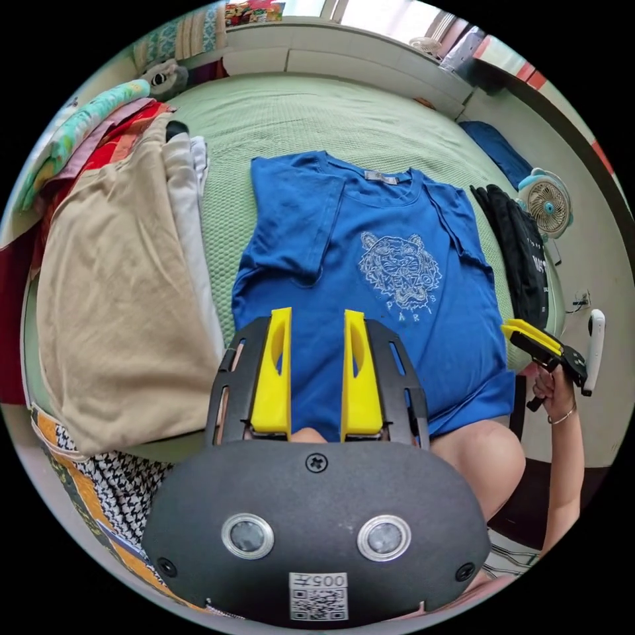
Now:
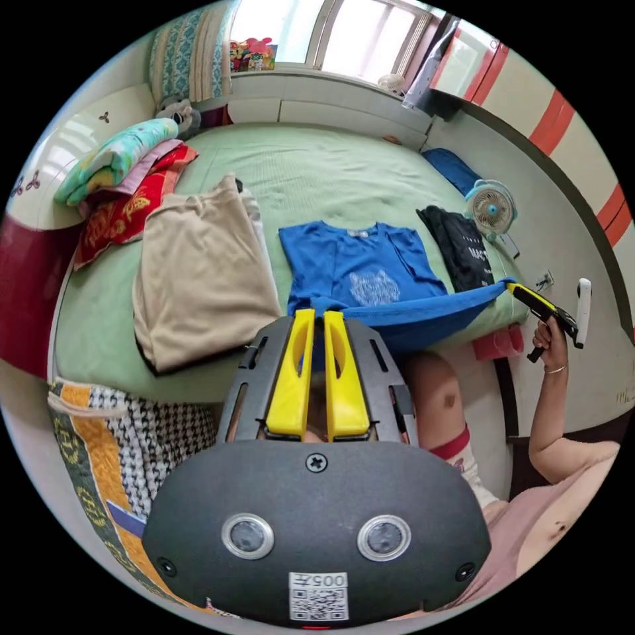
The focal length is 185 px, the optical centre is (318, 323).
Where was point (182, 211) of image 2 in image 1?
[84, 198]
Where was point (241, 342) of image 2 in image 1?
[165, 437]
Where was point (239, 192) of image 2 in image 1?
[168, 140]
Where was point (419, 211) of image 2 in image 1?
[473, 189]
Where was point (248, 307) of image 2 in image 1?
[162, 380]
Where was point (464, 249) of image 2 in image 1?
[530, 257]
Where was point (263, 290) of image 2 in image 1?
[184, 346]
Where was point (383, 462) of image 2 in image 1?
on the gripper
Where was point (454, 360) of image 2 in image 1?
hidden
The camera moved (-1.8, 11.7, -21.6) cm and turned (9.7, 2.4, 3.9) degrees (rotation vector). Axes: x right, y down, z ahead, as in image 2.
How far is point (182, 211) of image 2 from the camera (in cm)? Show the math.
Same point in image 1: (84, 198)
Lens distortion: too large to triangulate
Depth by eye ≈ 29.9 cm
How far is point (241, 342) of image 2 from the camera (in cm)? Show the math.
Same point in image 1: (165, 437)
Lens distortion: too large to triangulate
Depth by eye ≈ 31.9 cm
